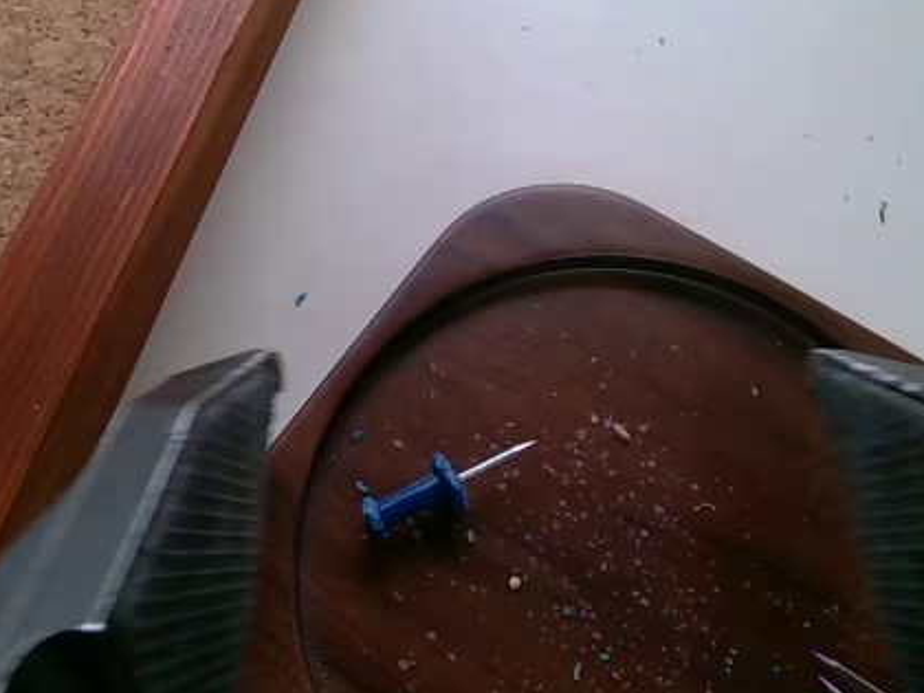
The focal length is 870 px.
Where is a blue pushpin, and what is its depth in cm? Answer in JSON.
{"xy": [438, 493], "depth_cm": 11.7}
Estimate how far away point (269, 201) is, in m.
0.144
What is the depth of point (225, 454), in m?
0.079
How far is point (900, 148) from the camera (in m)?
0.142
